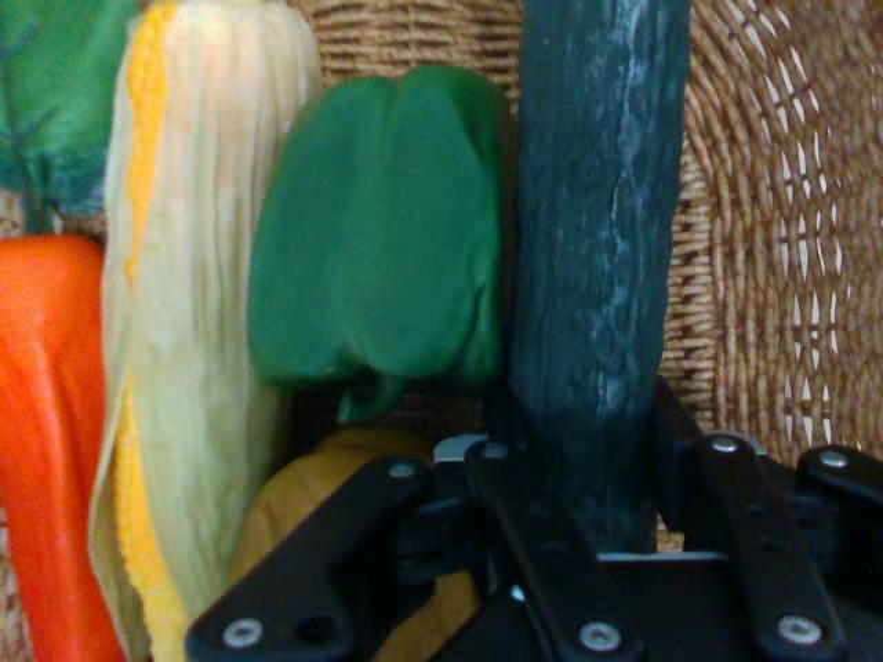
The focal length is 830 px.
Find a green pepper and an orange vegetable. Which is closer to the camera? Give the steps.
Green pepper: at (381, 264), depth ≈ 17.8 cm
Orange vegetable: at (50, 455), depth ≈ 21.3 cm
Comparison: 17.8 < 21.3
Closer: green pepper
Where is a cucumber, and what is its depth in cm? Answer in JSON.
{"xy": [600, 275], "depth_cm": 16.3}
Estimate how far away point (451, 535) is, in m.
0.14
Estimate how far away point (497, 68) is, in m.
0.24
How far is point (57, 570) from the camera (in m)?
0.21
